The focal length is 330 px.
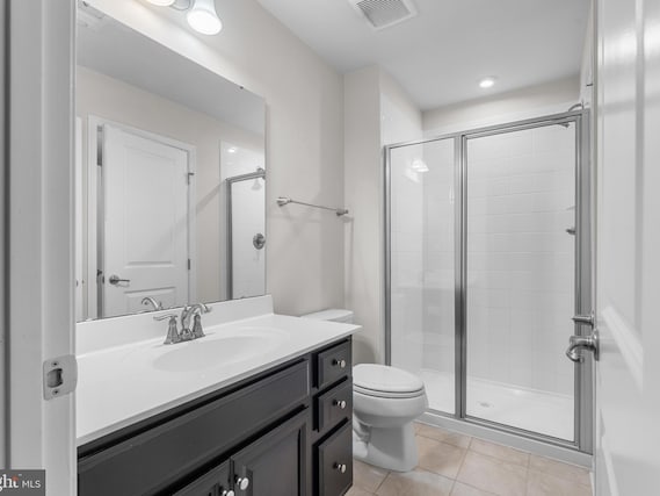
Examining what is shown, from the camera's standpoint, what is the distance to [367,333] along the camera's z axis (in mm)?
2400

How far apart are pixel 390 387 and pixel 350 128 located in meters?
1.80

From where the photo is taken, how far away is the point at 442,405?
231 cm

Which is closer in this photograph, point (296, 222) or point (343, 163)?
point (296, 222)

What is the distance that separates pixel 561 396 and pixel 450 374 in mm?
736

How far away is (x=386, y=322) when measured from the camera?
243 centimetres

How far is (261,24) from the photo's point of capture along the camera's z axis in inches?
72.9

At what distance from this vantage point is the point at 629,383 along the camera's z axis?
0.40 meters

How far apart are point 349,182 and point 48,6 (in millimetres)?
2119

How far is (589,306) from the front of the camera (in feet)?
5.89

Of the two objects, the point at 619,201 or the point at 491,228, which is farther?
the point at 491,228

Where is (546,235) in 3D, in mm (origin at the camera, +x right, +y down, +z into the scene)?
(1489, -88, 2255)

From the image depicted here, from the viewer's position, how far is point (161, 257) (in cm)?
139

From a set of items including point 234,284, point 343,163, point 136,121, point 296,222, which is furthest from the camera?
point 343,163

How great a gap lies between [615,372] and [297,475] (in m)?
1.08

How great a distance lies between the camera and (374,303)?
2.38 meters

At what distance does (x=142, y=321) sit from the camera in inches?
50.8

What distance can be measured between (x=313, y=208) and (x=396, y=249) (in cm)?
72

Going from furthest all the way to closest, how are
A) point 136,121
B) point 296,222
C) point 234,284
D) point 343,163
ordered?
point 343,163, point 296,222, point 234,284, point 136,121

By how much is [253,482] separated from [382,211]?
1.80 m

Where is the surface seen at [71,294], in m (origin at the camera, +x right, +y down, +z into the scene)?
(-0.37, 0.07, 0.48)

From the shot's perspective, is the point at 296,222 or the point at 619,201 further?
the point at 296,222

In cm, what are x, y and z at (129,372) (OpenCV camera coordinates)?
(-59, 36, 99)
